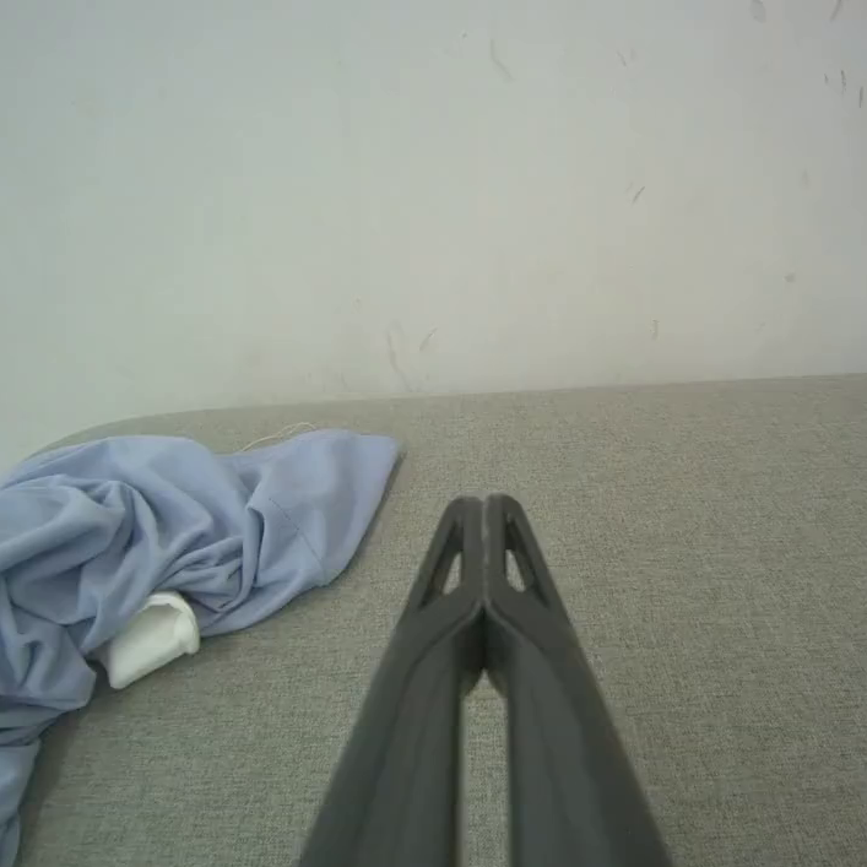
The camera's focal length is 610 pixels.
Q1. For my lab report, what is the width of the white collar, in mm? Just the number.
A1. 25

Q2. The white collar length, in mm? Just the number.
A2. 44

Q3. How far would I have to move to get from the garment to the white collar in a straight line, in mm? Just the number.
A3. 50

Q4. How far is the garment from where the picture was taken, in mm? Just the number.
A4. 236

